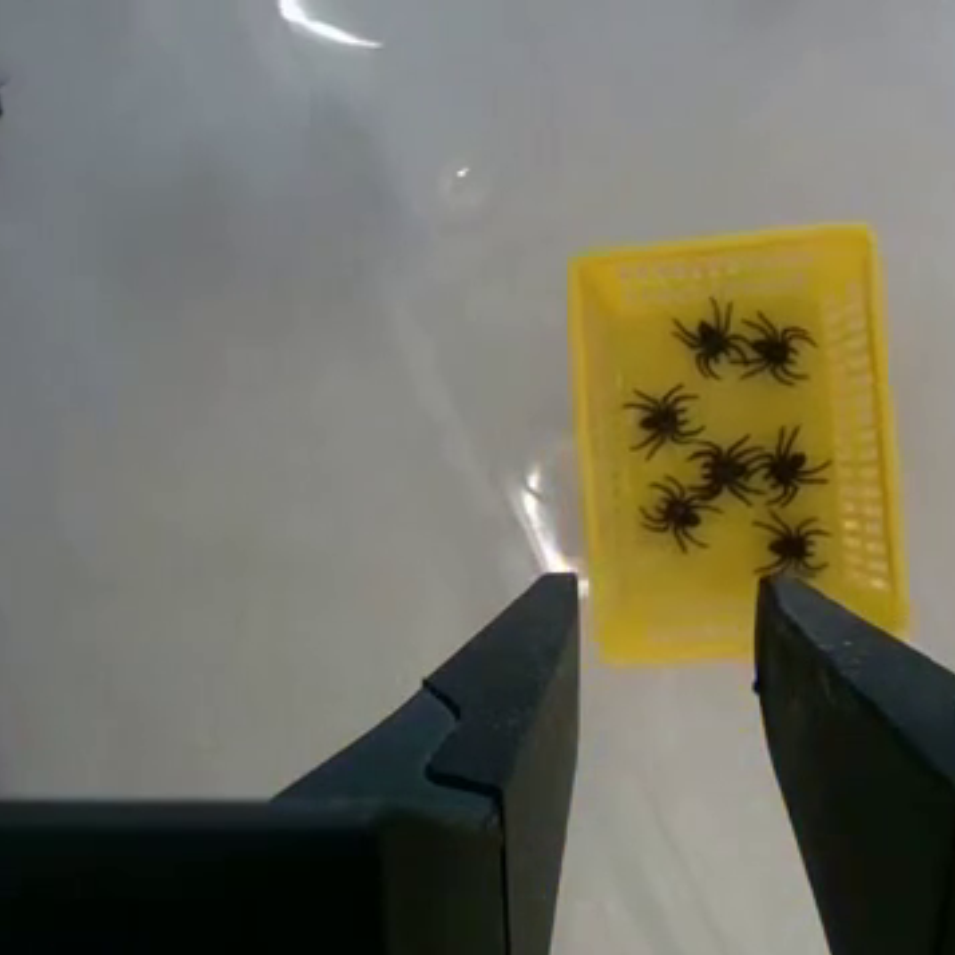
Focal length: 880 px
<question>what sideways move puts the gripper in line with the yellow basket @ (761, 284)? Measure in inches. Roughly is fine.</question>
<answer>Roughly 2 inches right for the yellow basket @ (761, 284).</answer>
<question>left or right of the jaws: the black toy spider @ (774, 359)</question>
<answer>Right, I think.</answer>
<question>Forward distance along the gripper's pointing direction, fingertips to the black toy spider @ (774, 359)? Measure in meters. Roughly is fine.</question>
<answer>Roughly 0.26 meters ahead of the tips.</answer>
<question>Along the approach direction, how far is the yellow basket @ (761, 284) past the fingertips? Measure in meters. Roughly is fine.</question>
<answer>About 0.26 meters, forward only.</answer>
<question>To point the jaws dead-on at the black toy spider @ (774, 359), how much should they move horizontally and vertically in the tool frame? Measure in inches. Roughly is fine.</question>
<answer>The in-plane displacement from the gripper axis to the black toy spider @ (774, 359) amounts to 2 inches right and 1 inch down.</answer>
